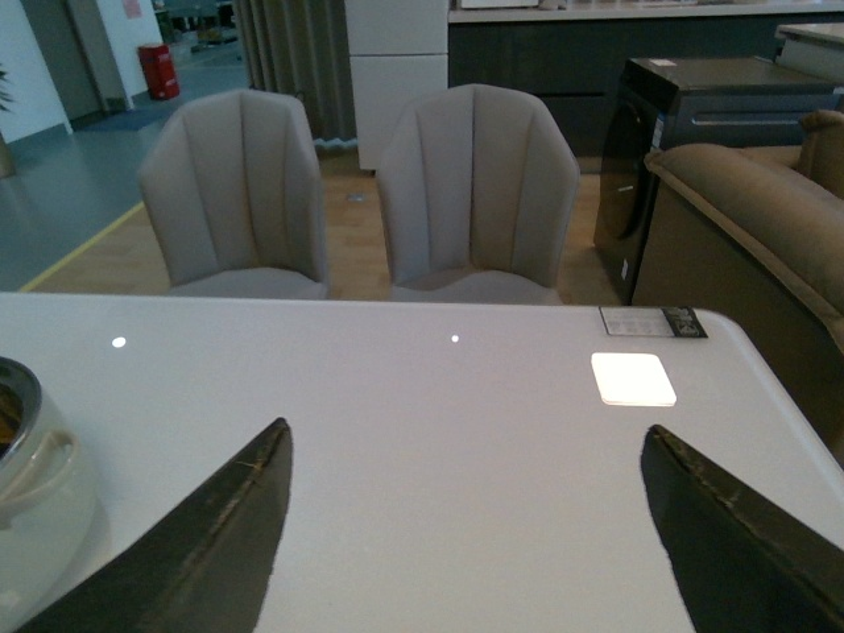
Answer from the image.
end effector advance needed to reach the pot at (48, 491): 7 in
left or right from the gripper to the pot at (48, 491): Left
